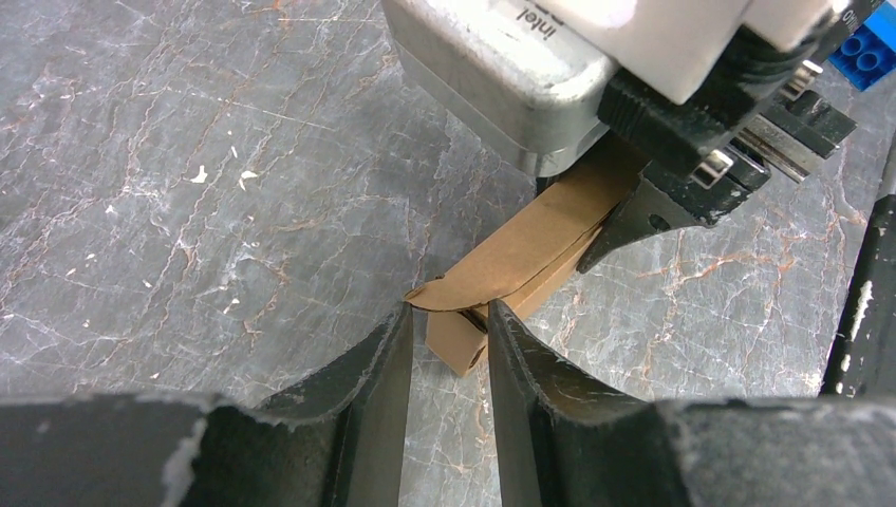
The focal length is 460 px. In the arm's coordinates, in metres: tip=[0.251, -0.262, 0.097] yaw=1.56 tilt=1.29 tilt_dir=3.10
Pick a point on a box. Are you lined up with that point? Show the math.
Box: at (518, 266)
Where the gripper would land if it went straight down: (449, 311)
Gap right in the image ≈ 0.023 m
Gap up in the image ≈ 0.016 m
Image right, in the arm's axes = (cos(yaw), sin(yaw)) = (cos(1.56), sin(1.56)) = (0.011, 1.000)
Image up, in the arm's axes = (-sin(yaw), cos(yaw)) = (-1.000, 0.011)
Move = gap right × image right + gap up × image up = 0.023 × (0.011, 1.000) + 0.016 × (-1.000, 0.011) = (-0.016, 0.023) m
New position = tip + move = (0.251, -0.262) + (-0.016, 0.023) = (0.235, -0.239) m
Distance to move = √((-0.016)² + 0.023²) = 0.028 m
Lined up (within 0.02 m)? 0.028 ≥ 0.02, so no
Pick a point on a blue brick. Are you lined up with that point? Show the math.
Blue brick: at (863, 58)
Where the gripper would land if it went straight down: (449, 311)
Gap right in the image ≈ 0.321 m
Gap up in the image ≈ 0.228 m
Image right, in the arm's axes = (cos(yaw), sin(yaw)) = (cos(1.56), sin(1.56)) = (0.011, 1.000)
Image up, in the arm's axes = (-sin(yaw), cos(yaw)) = (-1.000, 0.011)
Move = gap right × image right + gap up × image up = 0.321 × (0.011, 1.000) + 0.228 × (-1.000, 0.011) = (-0.224, 0.324) m
New position = tip + move = (0.251, -0.262) + (-0.224, 0.324) = (0.027, 0.062) m
Distance to move = √((-0.224)² + 0.324²) = 0.394 m
Lined up (within 0.02 m)? 0.394 ≥ 0.02, so no
